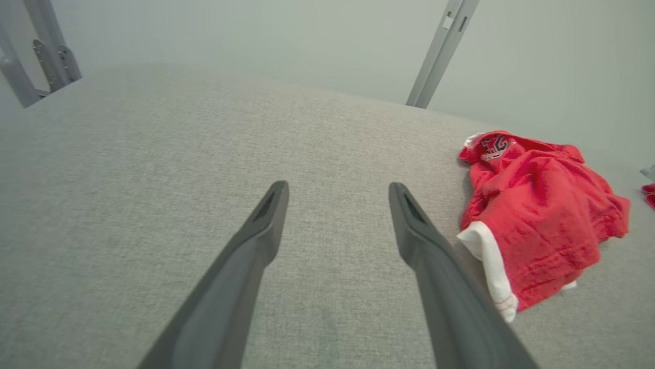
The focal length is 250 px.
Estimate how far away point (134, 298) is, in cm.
14.3
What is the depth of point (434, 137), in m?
0.354
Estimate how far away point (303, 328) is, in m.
0.152
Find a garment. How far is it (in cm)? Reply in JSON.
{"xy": [537, 215], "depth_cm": 17.8}
